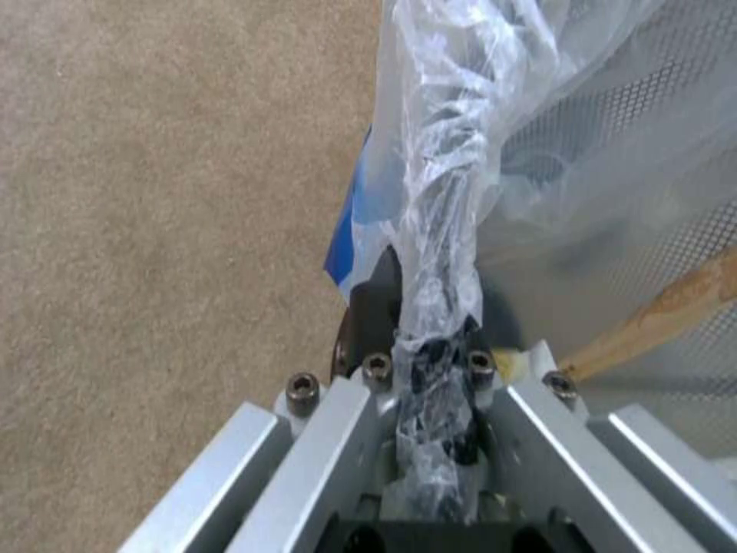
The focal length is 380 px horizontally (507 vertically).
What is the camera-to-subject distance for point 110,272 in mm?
365

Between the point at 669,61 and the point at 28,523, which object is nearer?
the point at 669,61

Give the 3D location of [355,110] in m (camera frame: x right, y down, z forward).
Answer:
(-0.019, -0.168, 0.494)

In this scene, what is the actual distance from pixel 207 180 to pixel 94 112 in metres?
0.138

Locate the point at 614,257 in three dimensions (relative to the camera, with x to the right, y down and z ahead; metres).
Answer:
(0.141, -0.009, 0.212)

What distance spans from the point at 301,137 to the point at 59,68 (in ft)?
0.902

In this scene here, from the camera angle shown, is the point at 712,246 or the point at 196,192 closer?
the point at 712,246

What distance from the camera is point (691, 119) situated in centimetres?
16.9

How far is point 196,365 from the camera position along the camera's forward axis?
1.176ft

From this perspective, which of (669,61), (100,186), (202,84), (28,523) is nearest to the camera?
(669,61)

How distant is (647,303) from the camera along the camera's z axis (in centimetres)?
20.2

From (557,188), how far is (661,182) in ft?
0.155

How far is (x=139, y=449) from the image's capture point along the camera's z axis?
327 millimetres

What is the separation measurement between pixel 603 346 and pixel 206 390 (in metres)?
0.327

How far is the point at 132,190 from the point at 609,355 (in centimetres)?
44.6

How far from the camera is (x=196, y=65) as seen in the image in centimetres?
45.8

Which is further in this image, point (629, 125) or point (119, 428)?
point (119, 428)

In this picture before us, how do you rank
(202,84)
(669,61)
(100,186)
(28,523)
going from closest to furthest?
(669,61) → (28,523) → (100,186) → (202,84)

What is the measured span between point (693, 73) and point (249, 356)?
358 mm

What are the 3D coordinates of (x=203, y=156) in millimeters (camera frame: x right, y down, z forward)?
(-191, -106, 424)

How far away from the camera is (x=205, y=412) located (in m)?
0.348

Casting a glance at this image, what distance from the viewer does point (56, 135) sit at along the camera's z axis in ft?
1.288

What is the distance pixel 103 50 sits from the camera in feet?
1.429
